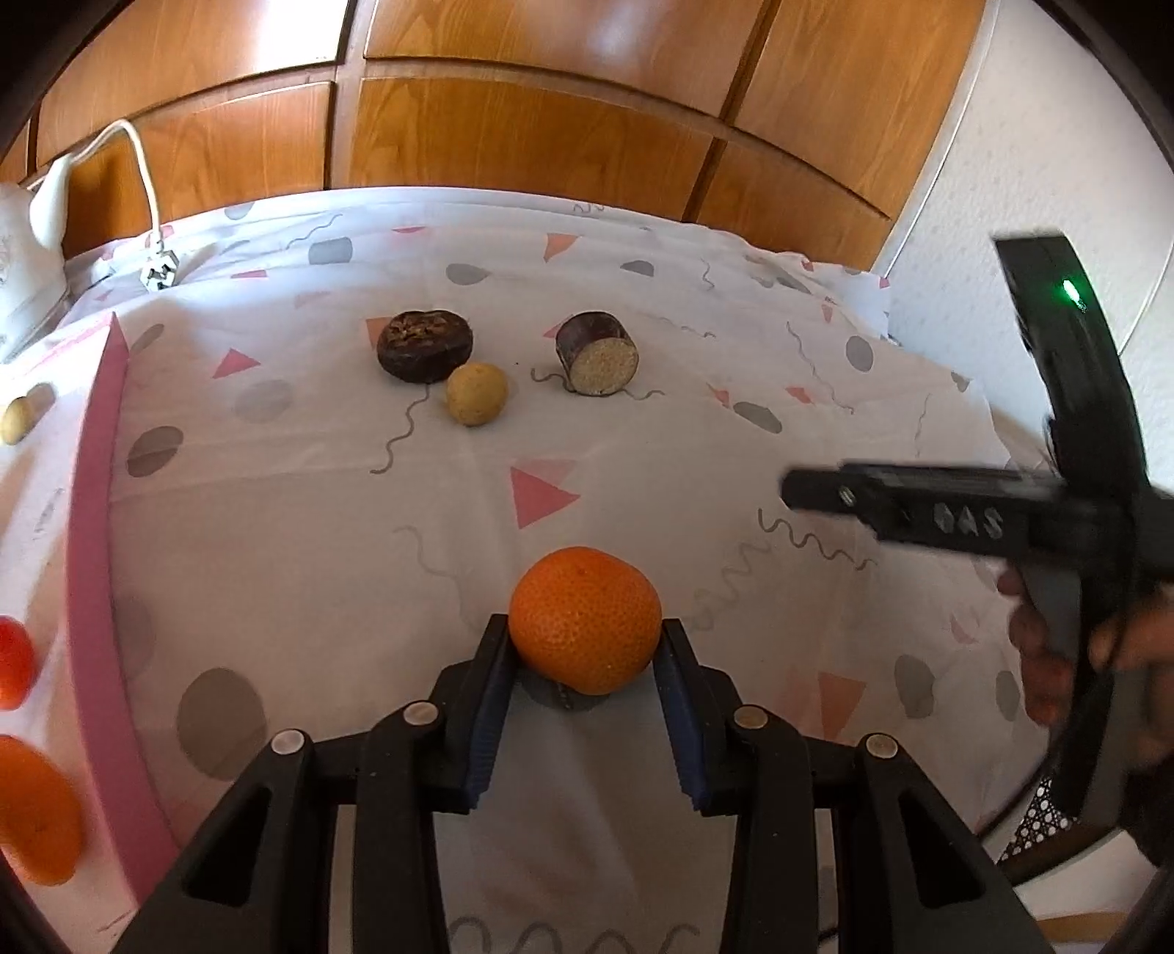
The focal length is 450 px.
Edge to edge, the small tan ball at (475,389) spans 2.5 centimeters.
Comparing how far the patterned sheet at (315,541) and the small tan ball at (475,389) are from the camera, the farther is the small tan ball.
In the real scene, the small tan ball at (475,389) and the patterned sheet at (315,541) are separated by 8.4 centimeters, point to point.
